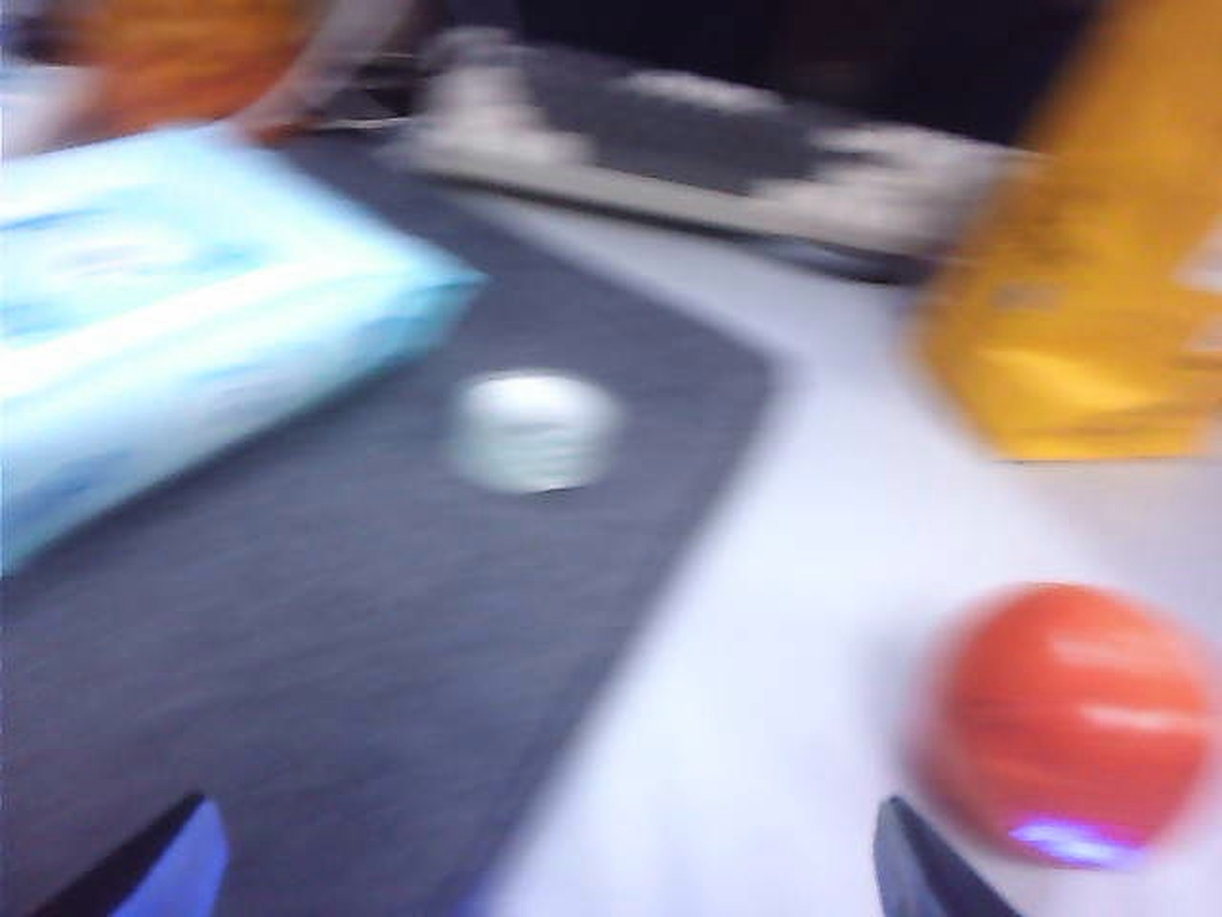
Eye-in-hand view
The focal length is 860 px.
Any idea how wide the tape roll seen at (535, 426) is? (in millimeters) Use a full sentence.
The breadth of the tape roll seen at (535, 426) is about 62mm.
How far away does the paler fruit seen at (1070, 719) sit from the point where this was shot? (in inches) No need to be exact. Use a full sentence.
Seen from the camera, the paler fruit seen at (1070, 719) lies at a depth of 8in.
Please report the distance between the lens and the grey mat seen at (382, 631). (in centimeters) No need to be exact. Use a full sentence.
In camera coordinates, the grey mat seen at (382, 631) has a depth of 23cm.
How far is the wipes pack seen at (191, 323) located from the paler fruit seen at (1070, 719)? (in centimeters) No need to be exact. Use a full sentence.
Measured point to point, the wipes pack seen at (191, 323) and the paler fruit seen at (1070, 719) are 25cm apart.
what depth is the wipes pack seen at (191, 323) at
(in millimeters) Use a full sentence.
The wipes pack seen at (191, 323) has a depth from the camera of 238mm.
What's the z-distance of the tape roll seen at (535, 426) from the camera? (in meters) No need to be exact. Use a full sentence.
The distance between the lens and the tape roll seen at (535, 426) is 0.28m.
